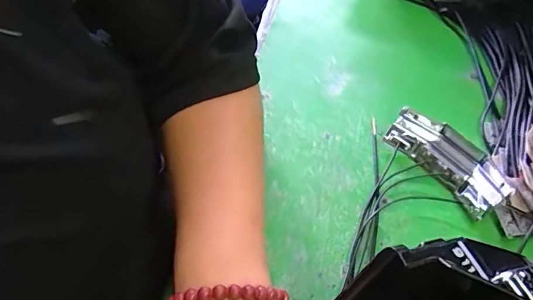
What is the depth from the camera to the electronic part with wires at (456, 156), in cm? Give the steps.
Edges: (398, 114), (501, 201)
Physical size across the view: about 10.4 cm
Size in the image = sqrt((501 - 398)^2 + (201 - 114)^2) = 135 px
Focal length: about 420 px
Distance = focal length * physical size / size in the image = 420 * 10.4 / 135 = 32.4 cm
